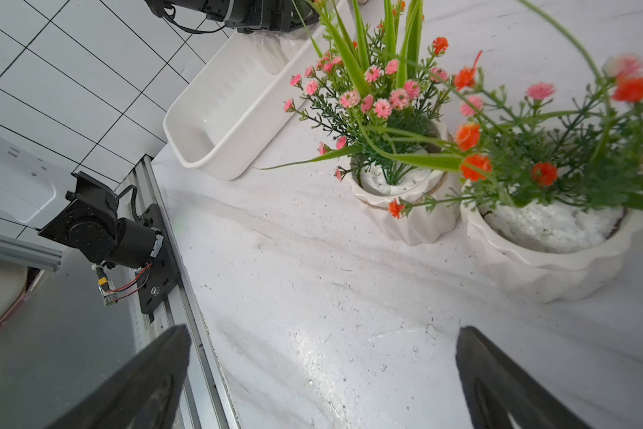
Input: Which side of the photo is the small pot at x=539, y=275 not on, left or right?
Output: Left
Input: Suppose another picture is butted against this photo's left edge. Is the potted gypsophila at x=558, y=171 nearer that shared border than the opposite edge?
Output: No
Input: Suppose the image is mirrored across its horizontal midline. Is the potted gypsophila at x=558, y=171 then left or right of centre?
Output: Right
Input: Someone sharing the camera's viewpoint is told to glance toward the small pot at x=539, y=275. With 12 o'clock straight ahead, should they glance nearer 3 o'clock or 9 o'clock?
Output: 3 o'clock
